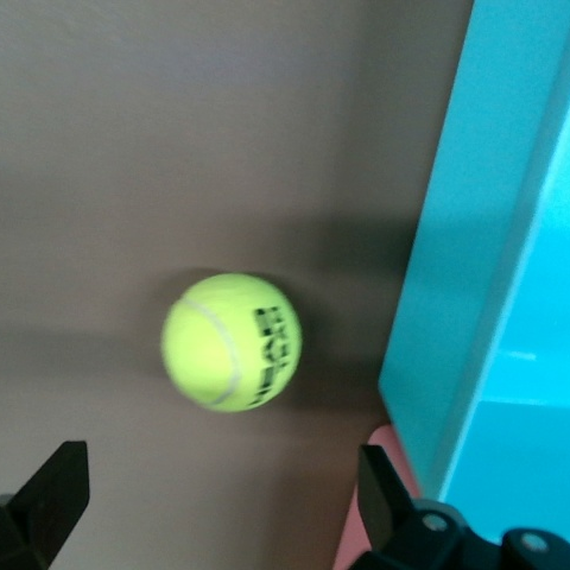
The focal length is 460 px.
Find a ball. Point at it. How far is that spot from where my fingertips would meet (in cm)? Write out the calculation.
Where the fingertips would meet: pixel (226, 454), depth ≈ 16.4 cm
Ball: pixel (232, 342), depth ≈ 20.1 cm
Forward = object depth − fingertip depth = 20.1 − 16.4 = 3.7 cm
Right of the fingertips ≈ 0.0 cm
Down from the fingertips ≈ -3.5 cm
Distance = √(forward² + right² + down²) = √(3.7² + 0.0² + (-3.5)²) = 5.1 cm
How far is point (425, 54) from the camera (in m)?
0.216
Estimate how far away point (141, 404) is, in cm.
27.0
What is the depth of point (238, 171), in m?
0.228
